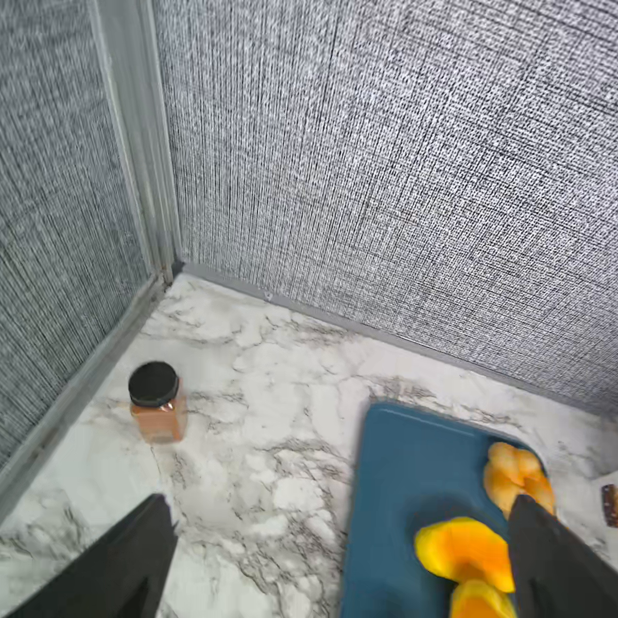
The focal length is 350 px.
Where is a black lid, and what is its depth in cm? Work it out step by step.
Pixel: (154, 376)
Endpoints: (153, 362), (153, 407)
Span in the image = 407 - 362 = 45 px
Real span: about 4.1 cm
Distance = focal length * real span / span in the image = 350 * 4.1 / 45 = 31.9 cm
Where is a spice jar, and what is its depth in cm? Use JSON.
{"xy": [158, 408], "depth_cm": 33.4}
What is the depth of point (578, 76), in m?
0.328
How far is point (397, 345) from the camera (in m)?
0.561
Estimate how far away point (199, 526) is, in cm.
36.2
